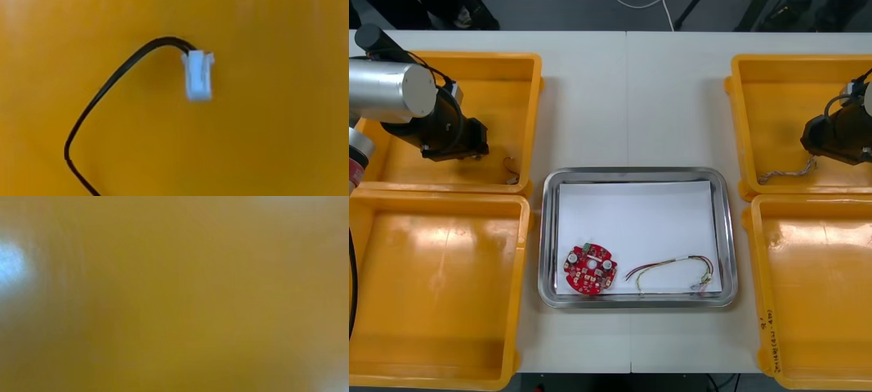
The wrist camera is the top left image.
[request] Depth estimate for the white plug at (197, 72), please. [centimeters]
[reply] Looks like 8.9 centimeters.
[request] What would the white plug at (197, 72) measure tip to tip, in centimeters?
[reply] 1.0 centimeters end to end.
